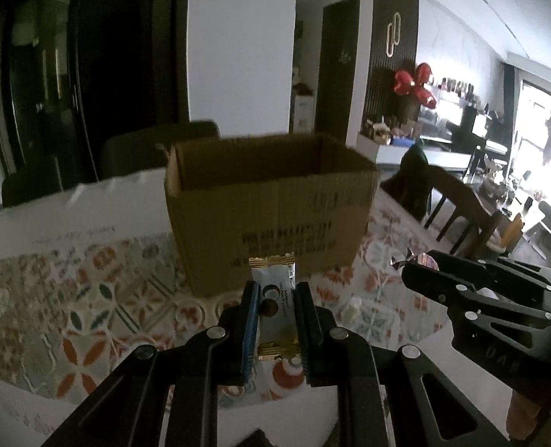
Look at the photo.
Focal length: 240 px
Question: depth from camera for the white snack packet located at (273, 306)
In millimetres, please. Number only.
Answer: 108

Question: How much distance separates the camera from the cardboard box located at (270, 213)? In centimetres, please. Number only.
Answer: 23

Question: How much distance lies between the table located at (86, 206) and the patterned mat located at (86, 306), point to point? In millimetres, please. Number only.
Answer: 320

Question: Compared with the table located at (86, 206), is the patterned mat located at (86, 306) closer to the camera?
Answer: yes

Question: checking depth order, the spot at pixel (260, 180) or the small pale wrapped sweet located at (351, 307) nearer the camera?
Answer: small pale wrapped sweet located at (351, 307)

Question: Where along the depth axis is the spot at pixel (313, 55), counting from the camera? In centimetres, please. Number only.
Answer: 289

